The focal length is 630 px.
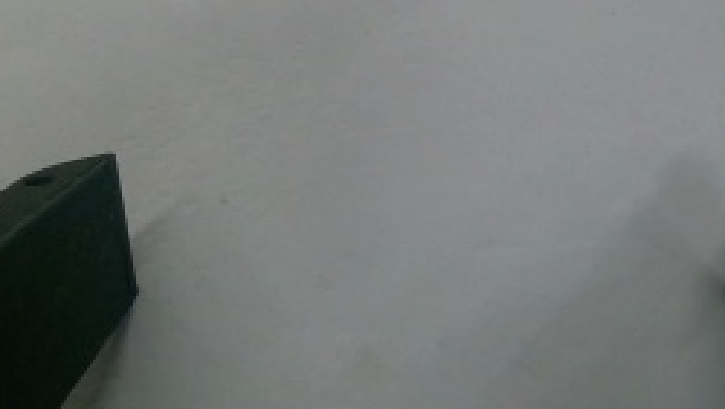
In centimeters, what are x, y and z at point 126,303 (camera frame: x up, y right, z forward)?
(-1.5, -3.5, 9.4)

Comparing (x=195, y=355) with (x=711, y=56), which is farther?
(x=711, y=56)

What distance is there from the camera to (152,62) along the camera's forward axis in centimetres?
11.5

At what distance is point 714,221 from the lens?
0.101m

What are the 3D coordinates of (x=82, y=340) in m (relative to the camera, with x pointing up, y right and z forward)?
(-0.015, -0.032, 0.073)

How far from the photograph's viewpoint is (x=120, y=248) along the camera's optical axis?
78 millimetres

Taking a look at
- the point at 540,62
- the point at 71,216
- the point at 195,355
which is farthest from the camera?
the point at 540,62

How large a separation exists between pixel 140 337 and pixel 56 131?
0.132 ft

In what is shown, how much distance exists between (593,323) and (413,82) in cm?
5.1

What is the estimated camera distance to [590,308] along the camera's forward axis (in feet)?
0.312

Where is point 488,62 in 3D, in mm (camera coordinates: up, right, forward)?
(26, 23, 115)

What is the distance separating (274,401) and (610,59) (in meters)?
0.085

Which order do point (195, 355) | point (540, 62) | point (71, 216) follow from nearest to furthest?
point (71, 216) → point (195, 355) → point (540, 62)

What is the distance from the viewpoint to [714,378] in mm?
91

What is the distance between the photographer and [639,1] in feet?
0.398

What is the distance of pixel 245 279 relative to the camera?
9.8 cm

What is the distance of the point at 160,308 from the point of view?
0.096 meters

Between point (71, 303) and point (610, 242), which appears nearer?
point (71, 303)

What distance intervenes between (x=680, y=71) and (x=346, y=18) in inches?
2.49

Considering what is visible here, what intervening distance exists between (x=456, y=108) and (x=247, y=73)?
3.8 centimetres

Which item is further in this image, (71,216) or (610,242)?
(610,242)

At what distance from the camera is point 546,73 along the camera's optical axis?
114 mm

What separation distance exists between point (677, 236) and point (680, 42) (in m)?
0.041
